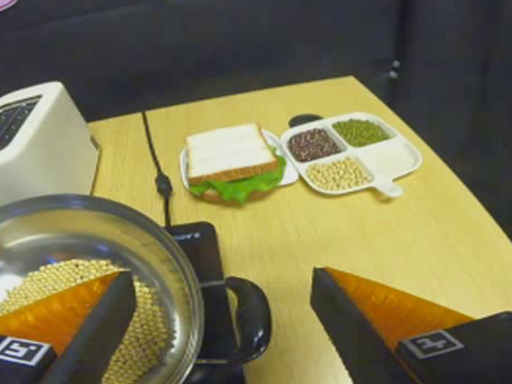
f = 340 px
Find the true width of the sandwich at pixel x=233, y=159. Answer in cm.
=> Approximately 10.6 centimetres.
Which is nearer to the camera, would you say: the white toaster at pixel x=22, y=157 or the sandwich at pixel x=233, y=159?
=> The white toaster.
